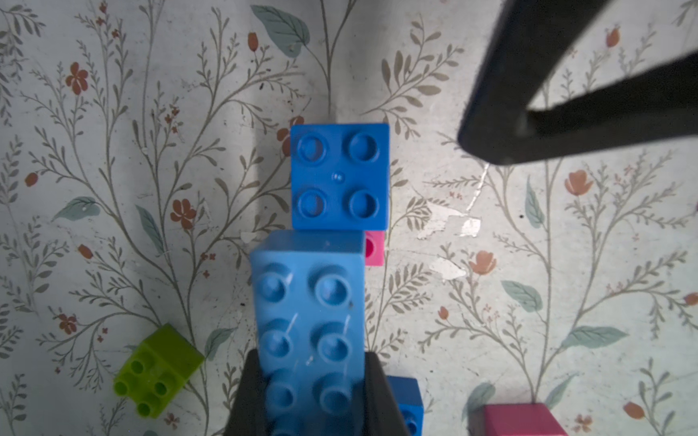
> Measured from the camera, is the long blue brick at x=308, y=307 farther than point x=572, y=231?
no
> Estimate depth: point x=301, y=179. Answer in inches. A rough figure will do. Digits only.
3
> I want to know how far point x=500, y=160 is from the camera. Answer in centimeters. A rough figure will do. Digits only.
7
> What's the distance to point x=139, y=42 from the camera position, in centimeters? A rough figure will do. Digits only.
14
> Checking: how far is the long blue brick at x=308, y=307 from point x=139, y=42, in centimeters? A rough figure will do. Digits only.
16
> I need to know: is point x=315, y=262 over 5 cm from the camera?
yes
